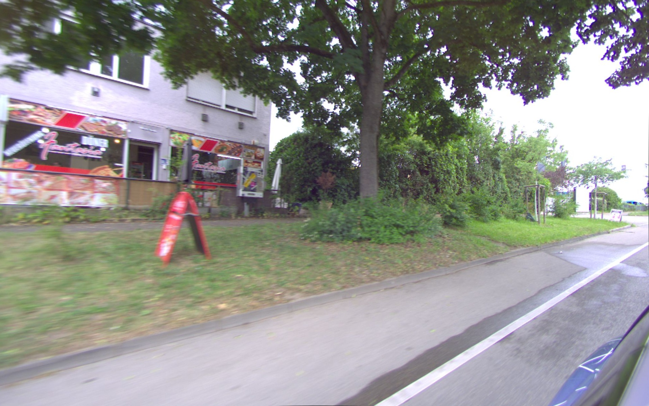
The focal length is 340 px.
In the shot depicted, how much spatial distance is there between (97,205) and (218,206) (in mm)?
3330

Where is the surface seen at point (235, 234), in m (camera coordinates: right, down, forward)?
(-1.82, 0.73, 7.19)

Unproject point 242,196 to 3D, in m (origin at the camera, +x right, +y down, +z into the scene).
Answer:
(-2.74, -0.09, 11.79)

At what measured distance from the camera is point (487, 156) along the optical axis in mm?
22777

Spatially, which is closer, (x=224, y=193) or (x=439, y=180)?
(x=224, y=193)

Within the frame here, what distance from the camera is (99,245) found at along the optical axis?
5.52m

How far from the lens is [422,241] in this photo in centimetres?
821

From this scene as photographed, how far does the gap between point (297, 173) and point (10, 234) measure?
10749 mm

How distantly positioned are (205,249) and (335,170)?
37.2ft

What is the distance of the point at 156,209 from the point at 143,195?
543 millimetres

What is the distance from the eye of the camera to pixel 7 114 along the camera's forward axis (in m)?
10.5

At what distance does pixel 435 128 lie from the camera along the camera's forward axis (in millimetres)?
14524

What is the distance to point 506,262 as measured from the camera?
8.26 metres

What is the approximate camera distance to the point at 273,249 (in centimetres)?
642

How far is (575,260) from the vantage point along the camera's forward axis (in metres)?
8.56

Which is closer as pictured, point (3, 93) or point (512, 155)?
point (3, 93)

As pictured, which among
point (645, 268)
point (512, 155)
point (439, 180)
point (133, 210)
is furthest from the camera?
point (512, 155)

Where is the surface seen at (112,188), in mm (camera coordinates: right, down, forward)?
(-5866, -278, 9451)

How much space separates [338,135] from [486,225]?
7325 millimetres

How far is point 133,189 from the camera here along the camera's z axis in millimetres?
9863

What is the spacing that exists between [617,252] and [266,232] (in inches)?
413

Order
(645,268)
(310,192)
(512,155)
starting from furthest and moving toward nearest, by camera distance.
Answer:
(512,155) > (310,192) > (645,268)

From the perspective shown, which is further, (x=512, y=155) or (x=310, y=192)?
(x=512, y=155)
